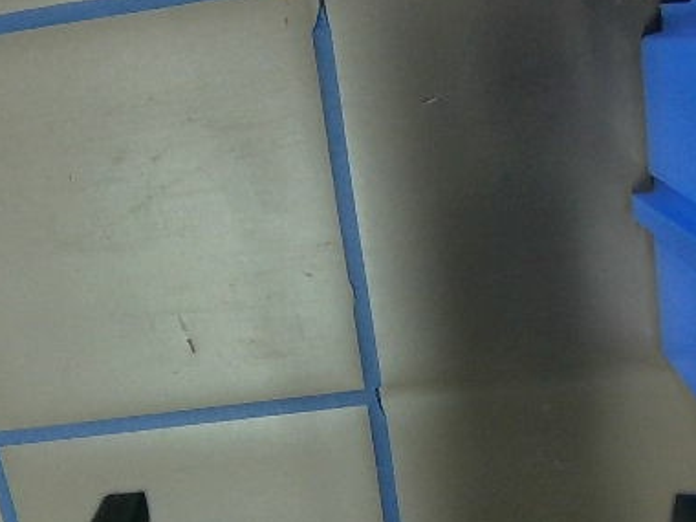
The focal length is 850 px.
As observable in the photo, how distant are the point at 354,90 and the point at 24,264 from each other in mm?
214

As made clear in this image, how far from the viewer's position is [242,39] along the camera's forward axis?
0.44 m

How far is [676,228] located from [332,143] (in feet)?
0.58

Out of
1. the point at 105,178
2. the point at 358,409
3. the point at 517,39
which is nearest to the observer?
the point at 517,39

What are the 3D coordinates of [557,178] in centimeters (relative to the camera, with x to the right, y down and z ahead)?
(11.1, -4.4, 45.3)

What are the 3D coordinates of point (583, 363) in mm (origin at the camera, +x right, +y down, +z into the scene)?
(132, 58, 482)

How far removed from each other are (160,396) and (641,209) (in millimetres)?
290

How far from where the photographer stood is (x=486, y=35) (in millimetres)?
434

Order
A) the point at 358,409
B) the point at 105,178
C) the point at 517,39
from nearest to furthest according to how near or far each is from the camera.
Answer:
the point at 517,39
the point at 105,178
the point at 358,409

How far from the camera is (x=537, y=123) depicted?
446 millimetres

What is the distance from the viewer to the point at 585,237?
0.46 meters

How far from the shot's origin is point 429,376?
0.49m

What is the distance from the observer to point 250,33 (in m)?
0.44

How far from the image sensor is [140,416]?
19.94 inches

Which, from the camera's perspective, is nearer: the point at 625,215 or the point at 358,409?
the point at 625,215

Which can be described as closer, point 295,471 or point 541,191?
point 541,191

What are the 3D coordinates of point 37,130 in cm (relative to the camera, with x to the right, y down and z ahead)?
(-17.1, -7.2, 46.1)

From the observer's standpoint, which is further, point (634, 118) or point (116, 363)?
point (116, 363)

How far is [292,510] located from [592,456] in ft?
0.59

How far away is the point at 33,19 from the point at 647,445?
0.41 m

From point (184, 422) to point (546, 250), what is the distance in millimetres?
234

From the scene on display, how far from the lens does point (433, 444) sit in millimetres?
501

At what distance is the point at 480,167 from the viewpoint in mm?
454
